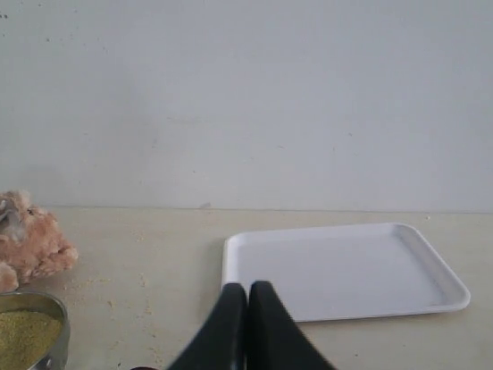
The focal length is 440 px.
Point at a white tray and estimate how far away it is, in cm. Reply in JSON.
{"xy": [373, 270], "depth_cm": 53.5}
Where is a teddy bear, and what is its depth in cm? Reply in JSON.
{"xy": [16, 245], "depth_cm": 51.9}
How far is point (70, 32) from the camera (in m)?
0.653
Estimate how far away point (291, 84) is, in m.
0.626
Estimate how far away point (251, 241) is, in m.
0.611
